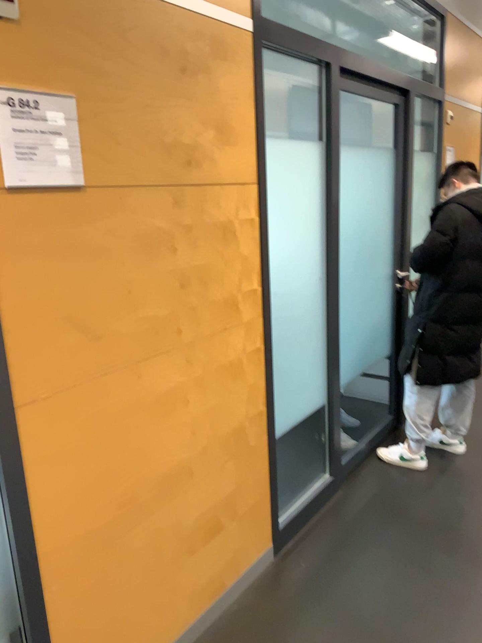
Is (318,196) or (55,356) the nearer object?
(55,356)

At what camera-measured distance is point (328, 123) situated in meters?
2.38

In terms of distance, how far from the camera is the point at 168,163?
1.60 metres

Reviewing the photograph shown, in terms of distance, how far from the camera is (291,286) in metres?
2.31

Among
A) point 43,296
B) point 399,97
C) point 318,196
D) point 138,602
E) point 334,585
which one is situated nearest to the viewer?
point 43,296

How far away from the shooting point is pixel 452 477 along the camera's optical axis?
286 centimetres

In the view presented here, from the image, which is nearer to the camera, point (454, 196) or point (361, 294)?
point (454, 196)

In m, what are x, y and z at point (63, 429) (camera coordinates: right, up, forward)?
(-0.46, -0.30, 1.38)

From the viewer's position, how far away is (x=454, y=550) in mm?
2283

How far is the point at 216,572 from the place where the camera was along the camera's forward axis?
2.01 meters

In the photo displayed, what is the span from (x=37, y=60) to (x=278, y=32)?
44.6 inches

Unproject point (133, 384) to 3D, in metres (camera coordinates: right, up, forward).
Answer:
(-0.31, -0.21, 1.57)

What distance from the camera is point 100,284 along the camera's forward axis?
1433mm

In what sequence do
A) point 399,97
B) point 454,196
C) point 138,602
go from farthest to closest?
point 399,97 > point 454,196 > point 138,602

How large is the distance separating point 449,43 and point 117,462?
405 cm

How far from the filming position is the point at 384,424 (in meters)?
3.36

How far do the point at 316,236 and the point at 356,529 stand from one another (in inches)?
53.7

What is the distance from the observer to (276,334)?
2.22 meters

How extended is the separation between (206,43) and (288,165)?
2.09ft

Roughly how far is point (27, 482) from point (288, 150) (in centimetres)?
155

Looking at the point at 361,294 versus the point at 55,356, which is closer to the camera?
the point at 55,356

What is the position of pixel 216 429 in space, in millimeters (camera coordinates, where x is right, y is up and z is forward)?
(-87, -417, 1936)

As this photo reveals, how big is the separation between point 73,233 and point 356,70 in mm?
1867
